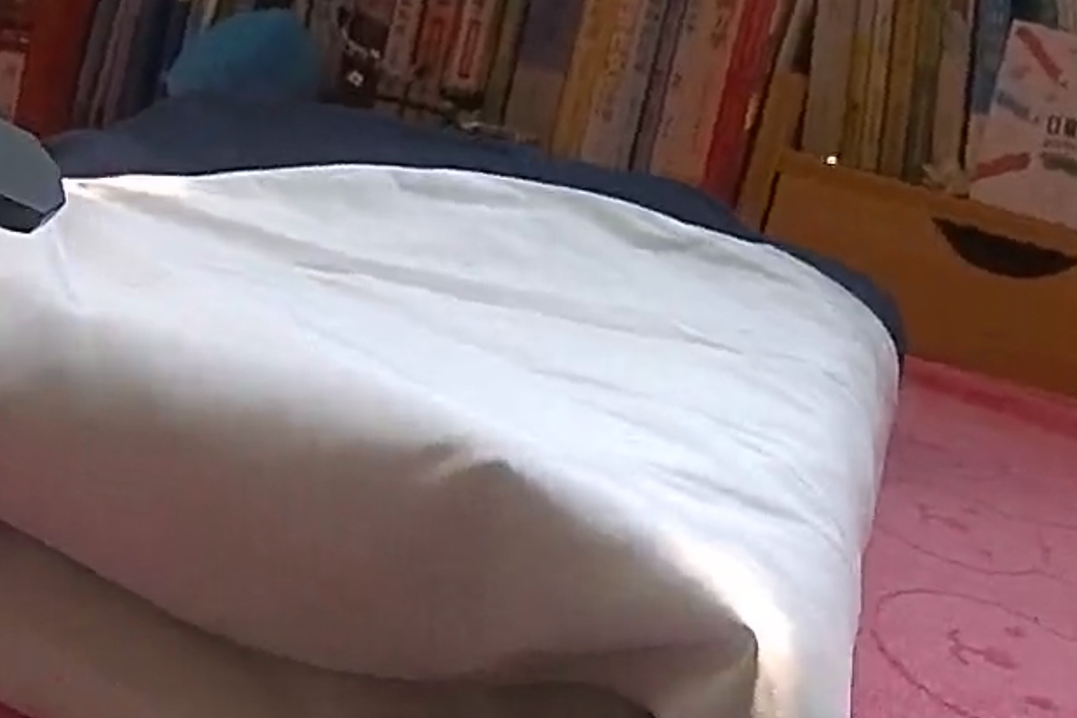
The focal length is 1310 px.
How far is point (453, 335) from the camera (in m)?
0.19
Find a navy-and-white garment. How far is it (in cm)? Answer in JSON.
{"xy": [337, 447], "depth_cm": 14.3}
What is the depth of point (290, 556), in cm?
14.5
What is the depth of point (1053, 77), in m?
0.61
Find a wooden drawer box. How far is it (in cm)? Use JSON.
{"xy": [995, 305], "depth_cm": 62.2}
